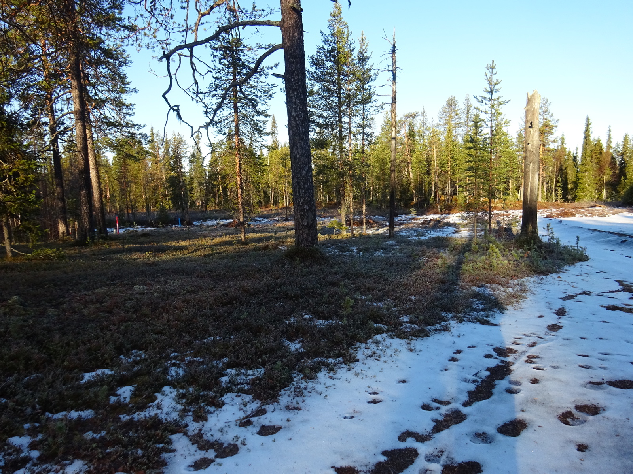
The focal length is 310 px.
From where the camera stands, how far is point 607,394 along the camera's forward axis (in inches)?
135

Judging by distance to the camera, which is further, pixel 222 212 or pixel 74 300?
pixel 222 212

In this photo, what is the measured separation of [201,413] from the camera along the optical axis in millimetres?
3227

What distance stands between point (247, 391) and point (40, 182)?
3796cm

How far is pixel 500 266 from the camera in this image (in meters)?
9.41

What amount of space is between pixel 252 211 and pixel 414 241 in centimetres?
990

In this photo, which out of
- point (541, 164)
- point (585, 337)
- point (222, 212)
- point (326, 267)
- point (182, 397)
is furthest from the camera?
point (222, 212)

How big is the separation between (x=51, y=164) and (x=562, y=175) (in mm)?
85446

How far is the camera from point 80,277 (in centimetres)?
807

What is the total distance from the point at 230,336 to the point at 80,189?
1585 cm

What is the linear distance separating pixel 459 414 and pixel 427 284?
15.9 feet

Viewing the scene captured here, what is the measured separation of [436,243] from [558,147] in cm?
7388

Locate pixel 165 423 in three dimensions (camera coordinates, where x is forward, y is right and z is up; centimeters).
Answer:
(304, -146, -181)

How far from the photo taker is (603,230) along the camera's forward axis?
711 inches

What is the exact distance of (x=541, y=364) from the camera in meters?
4.23

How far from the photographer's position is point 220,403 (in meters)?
3.43

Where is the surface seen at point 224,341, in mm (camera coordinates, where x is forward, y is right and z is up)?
(4617, -1351, -1549)

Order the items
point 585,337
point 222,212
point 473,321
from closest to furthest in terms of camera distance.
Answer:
1. point 585,337
2. point 473,321
3. point 222,212

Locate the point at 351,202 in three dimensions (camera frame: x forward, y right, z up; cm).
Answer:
(2256, 249, 252)

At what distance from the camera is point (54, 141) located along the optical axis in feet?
51.0

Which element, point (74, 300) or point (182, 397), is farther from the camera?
point (74, 300)

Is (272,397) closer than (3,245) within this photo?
Yes

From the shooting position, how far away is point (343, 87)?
71.3ft
